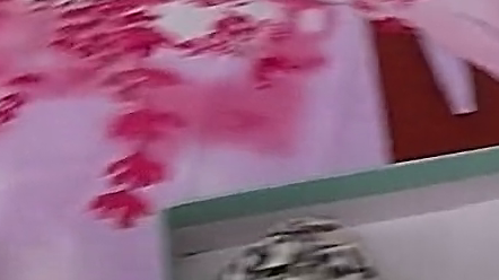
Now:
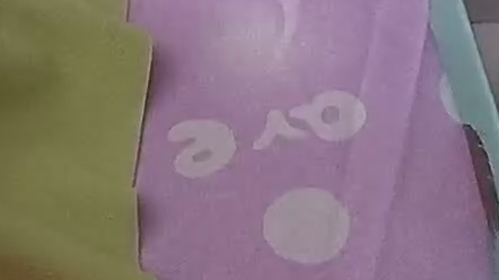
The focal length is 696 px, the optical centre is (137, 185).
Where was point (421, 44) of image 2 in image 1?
[159, 274]
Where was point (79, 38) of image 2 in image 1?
out of view
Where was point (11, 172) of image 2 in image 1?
out of view
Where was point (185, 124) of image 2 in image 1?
out of view
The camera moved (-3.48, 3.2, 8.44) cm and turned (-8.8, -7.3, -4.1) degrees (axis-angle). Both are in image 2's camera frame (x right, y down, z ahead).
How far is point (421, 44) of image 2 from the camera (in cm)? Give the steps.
Same point in image 1: (159, 274)
Lens distortion: too large to triangulate
Depth ≈ 16.9 cm
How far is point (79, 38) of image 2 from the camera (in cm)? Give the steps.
Same point in image 1: out of view, so can't triangulate
Depth ≈ 17.1 cm
